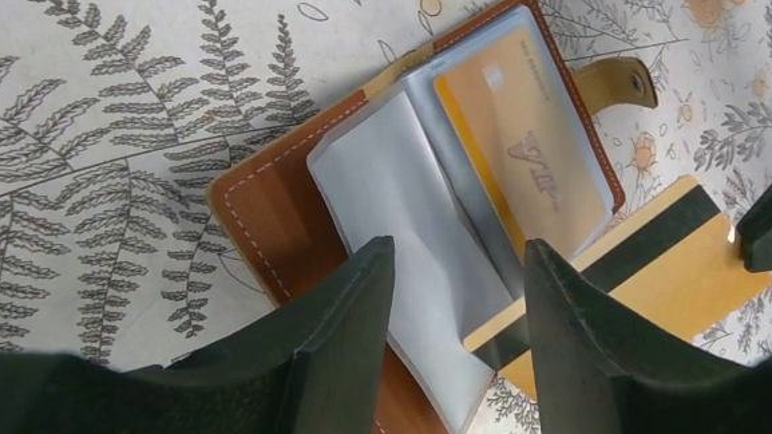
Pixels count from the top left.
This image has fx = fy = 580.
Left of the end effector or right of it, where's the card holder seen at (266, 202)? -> left
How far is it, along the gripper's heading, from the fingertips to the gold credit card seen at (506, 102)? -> 7.2 cm
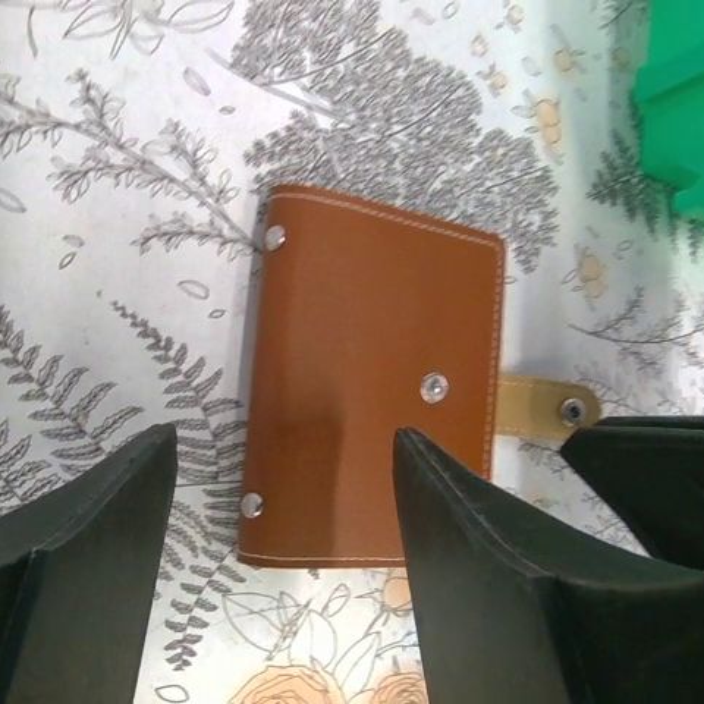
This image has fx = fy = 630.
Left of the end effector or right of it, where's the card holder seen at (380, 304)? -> right
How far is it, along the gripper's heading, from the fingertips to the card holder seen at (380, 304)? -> 4.8 cm
